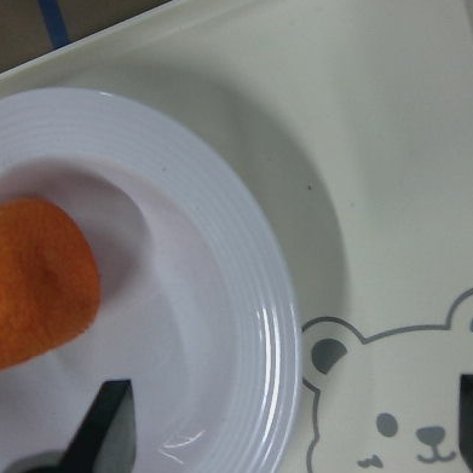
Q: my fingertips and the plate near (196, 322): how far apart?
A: 11.2 cm.
